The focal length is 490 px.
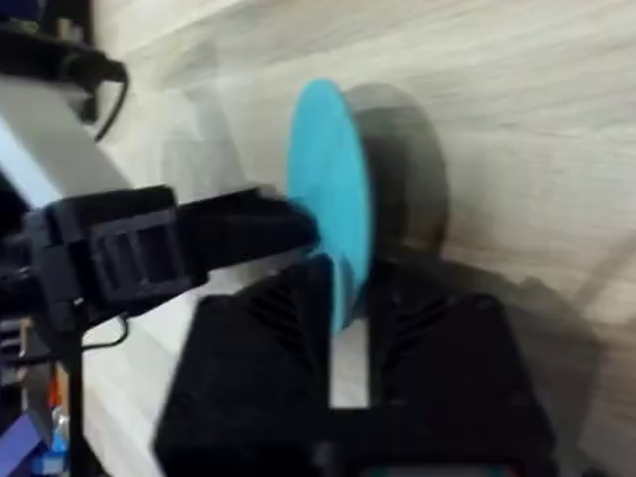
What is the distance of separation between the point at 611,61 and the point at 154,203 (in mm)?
237

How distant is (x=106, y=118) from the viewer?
57.3 centimetres

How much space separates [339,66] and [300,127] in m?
0.04

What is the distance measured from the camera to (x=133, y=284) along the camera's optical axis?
233mm

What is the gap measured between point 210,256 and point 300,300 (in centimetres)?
8.6

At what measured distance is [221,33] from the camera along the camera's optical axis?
0.35 metres

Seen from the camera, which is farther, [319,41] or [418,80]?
[319,41]

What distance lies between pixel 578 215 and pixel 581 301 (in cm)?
2.9

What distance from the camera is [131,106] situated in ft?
1.65

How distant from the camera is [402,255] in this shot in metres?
0.22

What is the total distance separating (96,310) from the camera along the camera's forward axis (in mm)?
249

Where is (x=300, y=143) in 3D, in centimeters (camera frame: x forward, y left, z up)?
(25.5, 0.9, 5.0)

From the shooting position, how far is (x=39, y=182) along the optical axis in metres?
0.26

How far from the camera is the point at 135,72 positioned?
0.49 m

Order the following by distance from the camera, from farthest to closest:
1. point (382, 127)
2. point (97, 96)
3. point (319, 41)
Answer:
point (97, 96), point (319, 41), point (382, 127)

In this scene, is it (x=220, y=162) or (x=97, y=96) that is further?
(x=97, y=96)

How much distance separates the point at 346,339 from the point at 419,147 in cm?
10.6

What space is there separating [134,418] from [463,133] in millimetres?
493

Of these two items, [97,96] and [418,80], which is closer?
[418,80]

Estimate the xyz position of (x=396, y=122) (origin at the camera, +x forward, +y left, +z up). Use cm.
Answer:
(21.9, -3.6, 5.3)

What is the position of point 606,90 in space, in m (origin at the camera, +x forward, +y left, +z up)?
(0.148, -0.091, 0.047)

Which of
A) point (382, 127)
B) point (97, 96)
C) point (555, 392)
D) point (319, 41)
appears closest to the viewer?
point (555, 392)

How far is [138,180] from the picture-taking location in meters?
0.49
